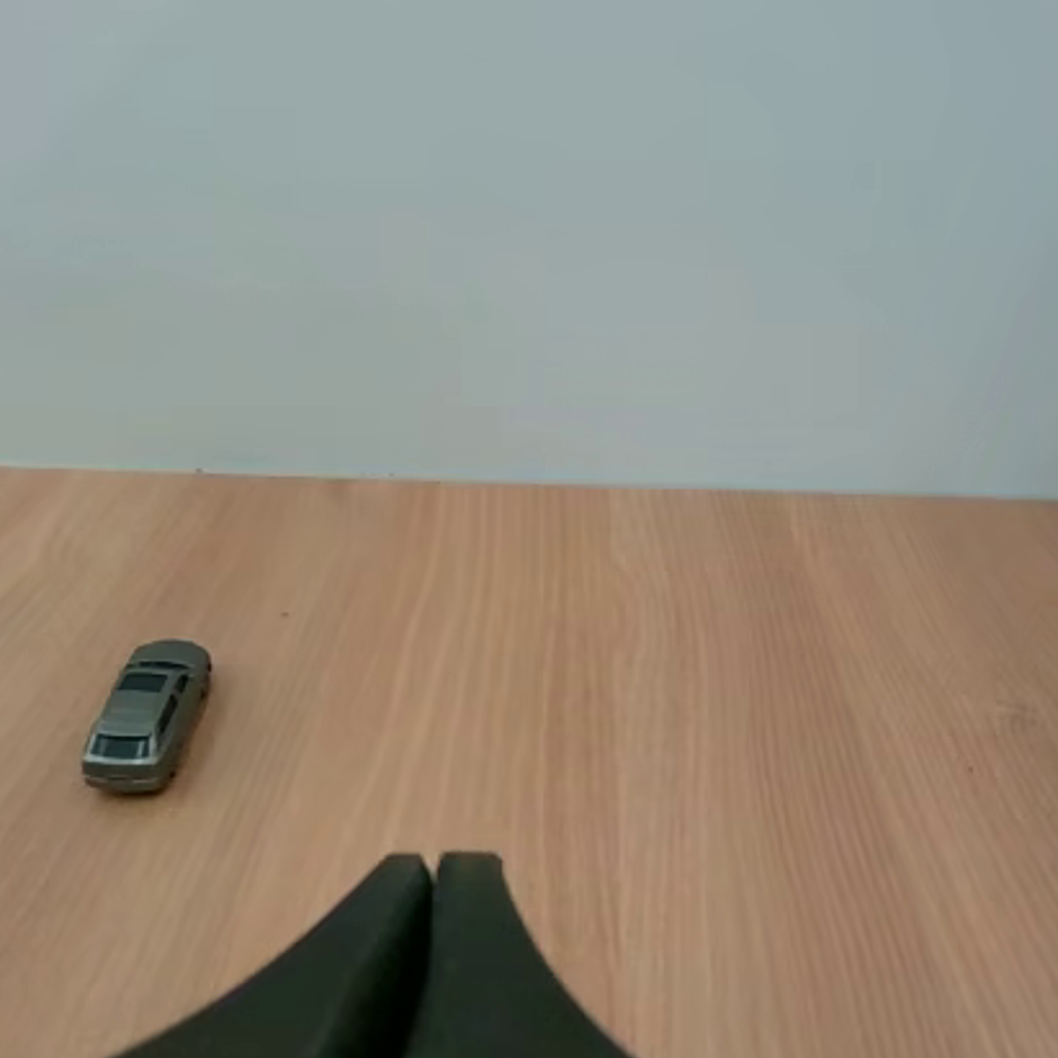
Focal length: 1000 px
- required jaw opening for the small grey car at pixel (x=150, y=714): 2.7 centimeters
